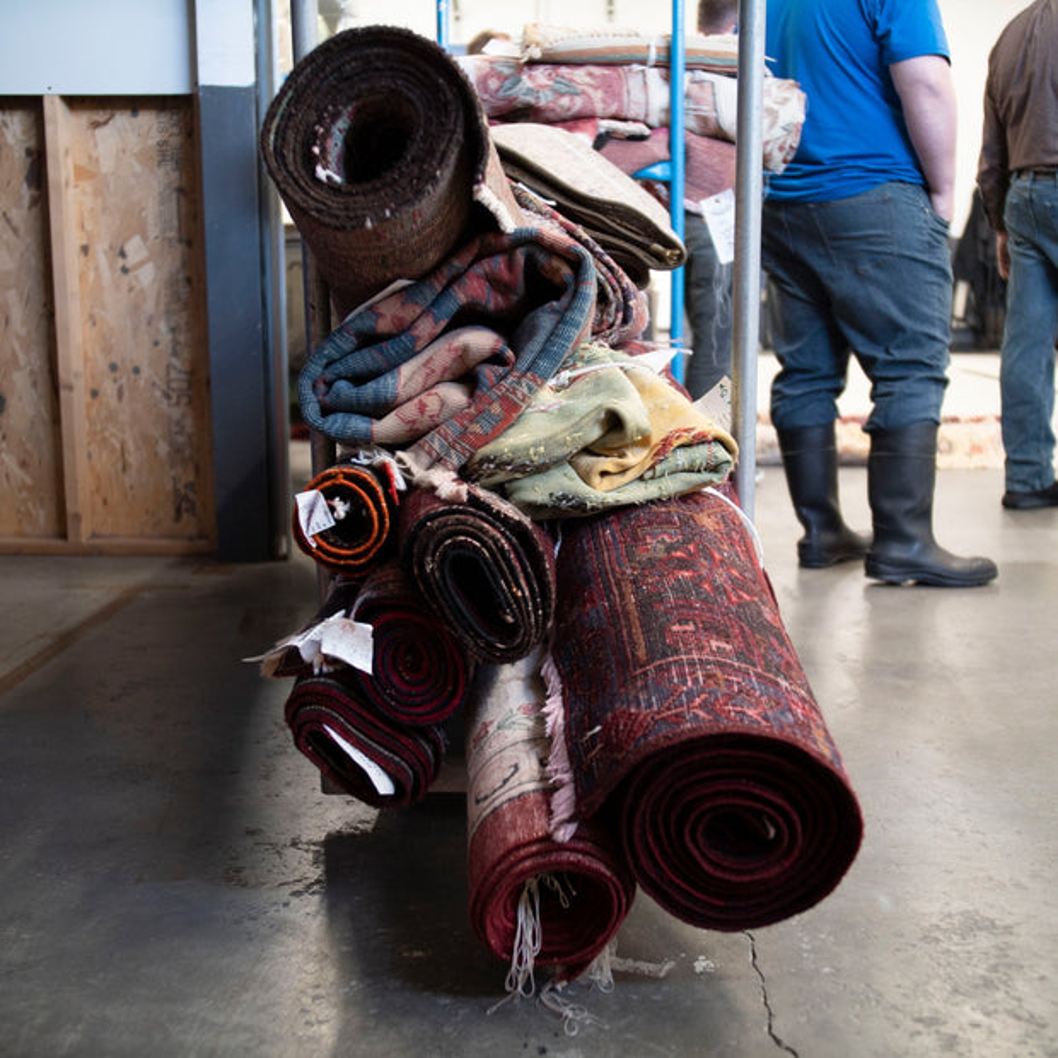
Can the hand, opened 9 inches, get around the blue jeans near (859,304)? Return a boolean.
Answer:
False
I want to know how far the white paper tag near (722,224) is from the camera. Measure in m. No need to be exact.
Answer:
Around 3.62 metres
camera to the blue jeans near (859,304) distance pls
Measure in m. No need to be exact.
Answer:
Around 4.07 metres
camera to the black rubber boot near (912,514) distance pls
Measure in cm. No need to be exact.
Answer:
Around 412 centimetres
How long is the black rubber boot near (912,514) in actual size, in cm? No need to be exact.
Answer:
Around 37 centimetres
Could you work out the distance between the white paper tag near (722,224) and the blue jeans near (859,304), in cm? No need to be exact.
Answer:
Around 59 centimetres
